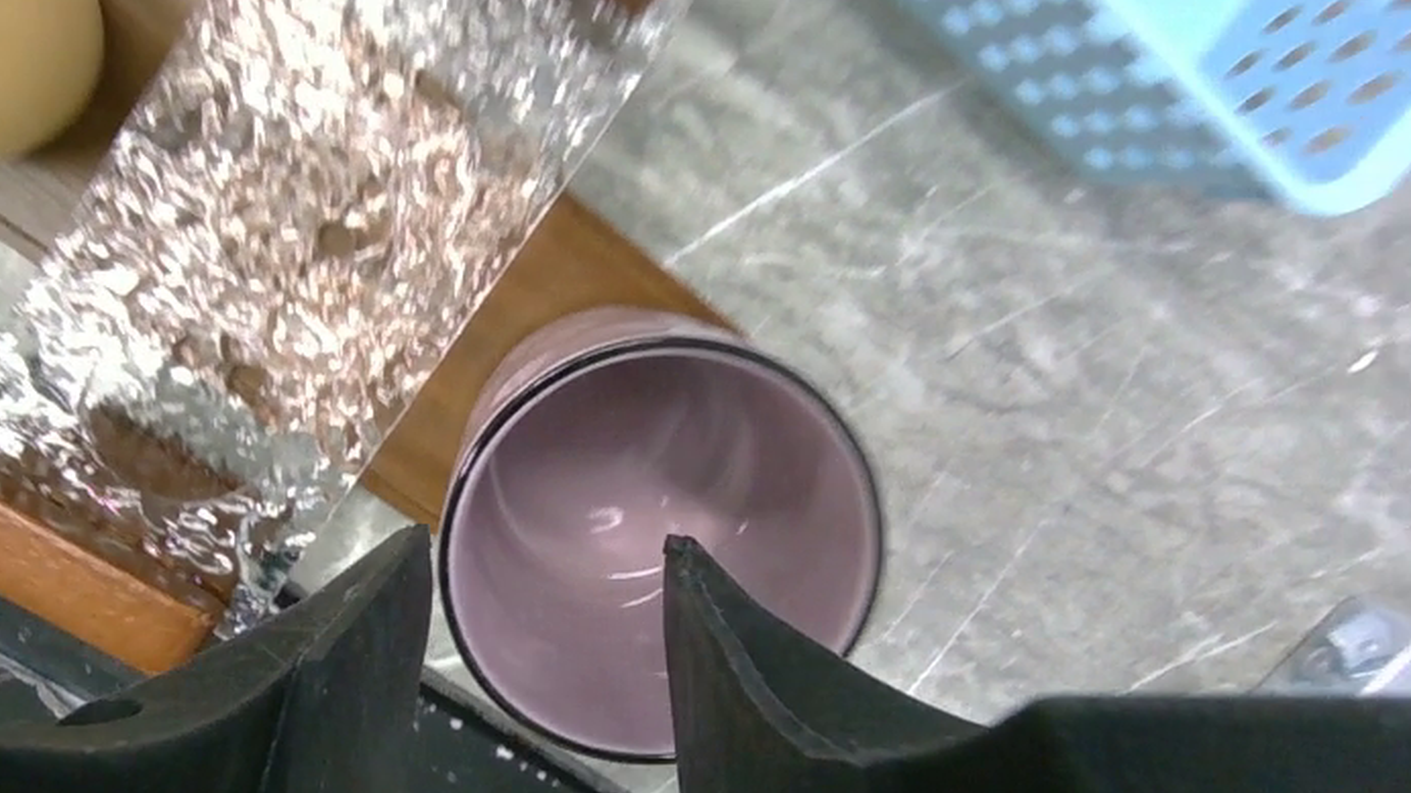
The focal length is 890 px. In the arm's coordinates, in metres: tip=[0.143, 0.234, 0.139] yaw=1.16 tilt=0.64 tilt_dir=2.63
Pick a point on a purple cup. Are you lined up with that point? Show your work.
Purple cup: pixel (647, 433)
Going straight down, the gripper lands at: (531, 422)
Offset right in the image ≈ 0.033 m
Offset up in the image ≈ -0.003 m
Image right, in the arm's axes = (cos(yaw), sin(yaw)) = (cos(1.16), sin(1.16)) = (0.399, 0.917)
Image up, in the arm's axes = (-sin(yaw), cos(yaw)) = (-0.917, 0.399)
Move = offset right * image right + offset up * image up = 0.033 * (0.399, 0.917) + (-0.003) * (-0.917, 0.399) = (0.016, 0.029) m
New position = tip + move = (0.143, 0.234) + (0.016, 0.029) = (0.159, 0.263) m
Distance to move = sqrt(0.016^2 + 0.029^2) = 0.033 m
Lined up (within 0.02 m)? 0.033 >= 0.02, so no
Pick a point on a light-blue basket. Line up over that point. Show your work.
Light-blue basket: pixel (1157, 100)
Going straight down, the gripper lands at: (531, 422)
Offset right in the image ≈ 0.147 m
Offset up in the image ≈ 0.081 m
Image right, in the arm's axes = (cos(yaw), sin(yaw)) = (cos(1.16), sin(1.16)) = (0.399, 0.917)
Image up, in the arm's axes = (-sin(yaw), cos(yaw)) = (-0.917, 0.399)
Move = offset right * image right + offset up * image up = 0.147 * (0.399, 0.917) + 0.081 * (-0.917, 0.399) = (-0.016, 0.167) m
New position = tip + move = (0.143, 0.234) + (-0.016, 0.167) = (0.127, 0.401) m
Distance to move = sqrt((-0.016)^2 + 0.167^2) = 0.168 m
Lined up to begin with (within 0.02 m)? 0.168 >= 0.02, so no
